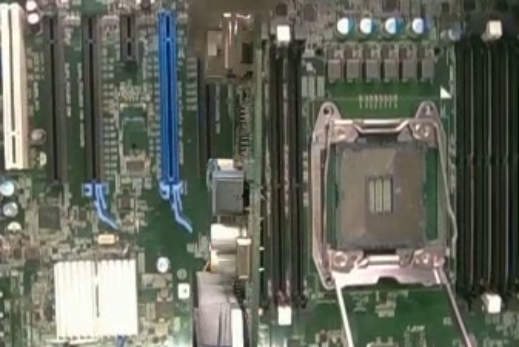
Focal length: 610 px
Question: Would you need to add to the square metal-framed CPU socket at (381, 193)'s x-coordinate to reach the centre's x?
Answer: no

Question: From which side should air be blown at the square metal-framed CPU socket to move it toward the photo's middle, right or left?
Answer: right

